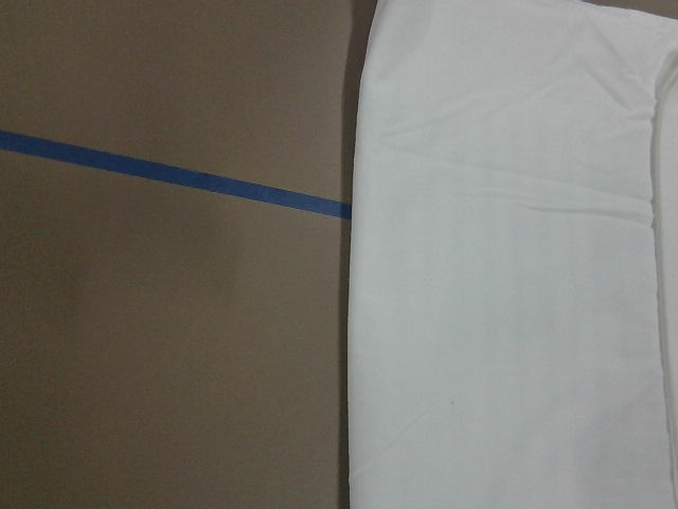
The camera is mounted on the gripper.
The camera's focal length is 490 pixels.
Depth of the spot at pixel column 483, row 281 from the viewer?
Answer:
32.9 cm
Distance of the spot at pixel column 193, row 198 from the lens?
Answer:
28.2 cm
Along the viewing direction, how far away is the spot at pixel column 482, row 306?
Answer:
32.7 cm
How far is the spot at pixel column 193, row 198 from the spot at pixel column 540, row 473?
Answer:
28.0 cm
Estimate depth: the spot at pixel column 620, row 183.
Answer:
37.3 cm
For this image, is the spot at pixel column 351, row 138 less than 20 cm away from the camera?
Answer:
no
